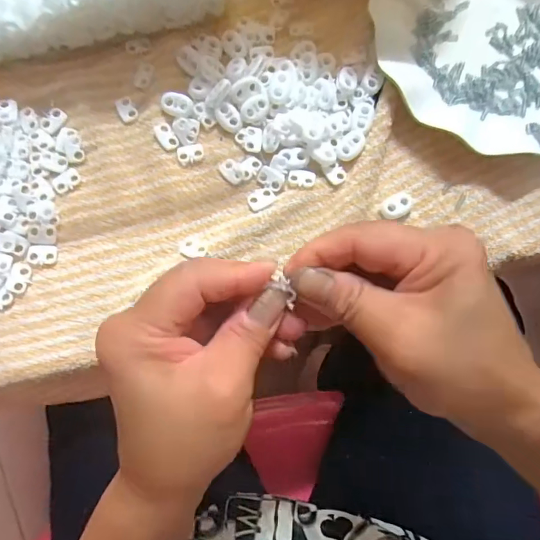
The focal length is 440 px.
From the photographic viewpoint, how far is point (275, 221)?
30.0 centimetres

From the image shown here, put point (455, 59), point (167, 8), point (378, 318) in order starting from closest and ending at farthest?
1. point (378, 318)
2. point (167, 8)
3. point (455, 59)

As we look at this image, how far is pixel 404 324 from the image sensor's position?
0.175 metres

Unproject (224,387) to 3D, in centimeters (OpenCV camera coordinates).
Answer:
(-1.8, 4.6, 17.3)

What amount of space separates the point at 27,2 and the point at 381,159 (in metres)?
0.255

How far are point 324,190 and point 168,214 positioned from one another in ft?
0.354

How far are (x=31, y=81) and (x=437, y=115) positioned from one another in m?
0.284

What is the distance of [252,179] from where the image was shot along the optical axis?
1.006 feet

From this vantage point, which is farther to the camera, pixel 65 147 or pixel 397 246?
pixel 65 147

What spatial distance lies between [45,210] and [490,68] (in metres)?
0.332

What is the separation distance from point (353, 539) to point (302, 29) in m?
0.354

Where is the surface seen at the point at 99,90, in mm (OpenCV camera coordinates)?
(-121, -128, 313)

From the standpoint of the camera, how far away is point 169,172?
0.994ft

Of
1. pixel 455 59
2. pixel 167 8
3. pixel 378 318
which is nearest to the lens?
pixel 378 318

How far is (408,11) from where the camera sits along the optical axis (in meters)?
0.328

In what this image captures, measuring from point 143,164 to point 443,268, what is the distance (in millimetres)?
214

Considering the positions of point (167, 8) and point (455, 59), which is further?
point (455, 59)

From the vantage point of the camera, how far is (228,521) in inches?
12.11

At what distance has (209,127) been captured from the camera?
31.3cm

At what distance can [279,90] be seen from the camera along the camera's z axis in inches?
12.05

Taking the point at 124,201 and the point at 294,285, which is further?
the point at 124,201

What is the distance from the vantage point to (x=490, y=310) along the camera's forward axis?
17.4 cm

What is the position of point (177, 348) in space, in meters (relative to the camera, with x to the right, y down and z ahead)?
(-0.038, 0.032, 0.182)
